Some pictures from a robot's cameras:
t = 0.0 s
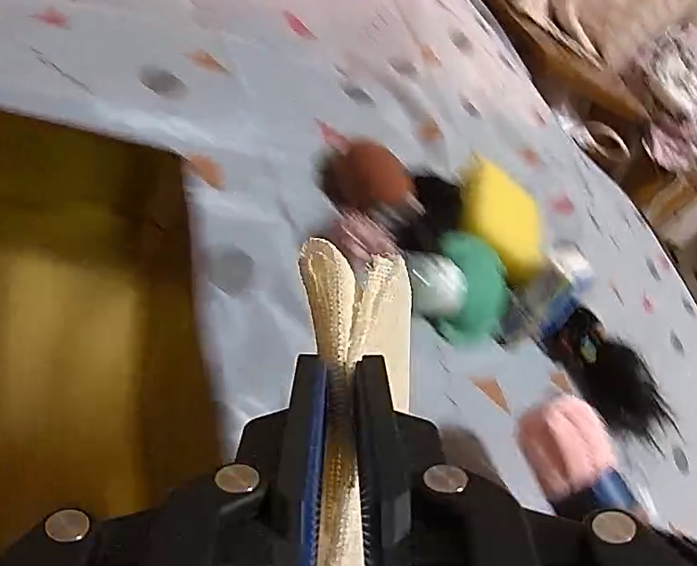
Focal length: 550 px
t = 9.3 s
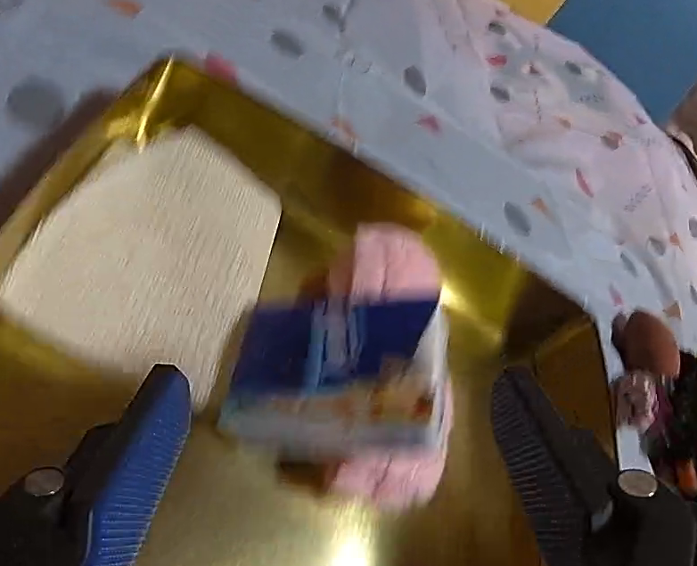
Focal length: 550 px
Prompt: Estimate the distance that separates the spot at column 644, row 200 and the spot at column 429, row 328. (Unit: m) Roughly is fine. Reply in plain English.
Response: Around 0.60 m, point to point.

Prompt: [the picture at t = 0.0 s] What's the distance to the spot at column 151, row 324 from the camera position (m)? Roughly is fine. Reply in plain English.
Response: 0.25 m from the camera.

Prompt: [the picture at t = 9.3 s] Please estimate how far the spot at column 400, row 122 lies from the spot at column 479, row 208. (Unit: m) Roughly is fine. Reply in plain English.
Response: My estimate is 0.09 m.

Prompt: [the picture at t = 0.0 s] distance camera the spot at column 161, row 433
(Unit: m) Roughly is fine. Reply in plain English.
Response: 0.22 m, roughly.

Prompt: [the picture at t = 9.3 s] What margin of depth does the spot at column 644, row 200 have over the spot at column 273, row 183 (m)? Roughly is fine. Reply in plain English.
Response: The gap is 0.37 m.

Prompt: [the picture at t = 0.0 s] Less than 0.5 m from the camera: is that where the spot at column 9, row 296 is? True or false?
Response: true

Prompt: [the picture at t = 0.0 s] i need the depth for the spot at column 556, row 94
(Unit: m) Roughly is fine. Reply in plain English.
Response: Roughly 1.18 m.

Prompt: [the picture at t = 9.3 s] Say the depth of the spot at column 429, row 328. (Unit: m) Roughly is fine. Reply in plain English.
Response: It's about 0.18 m away.

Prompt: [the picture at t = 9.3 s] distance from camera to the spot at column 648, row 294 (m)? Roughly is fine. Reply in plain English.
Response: Close to 0.53 m.

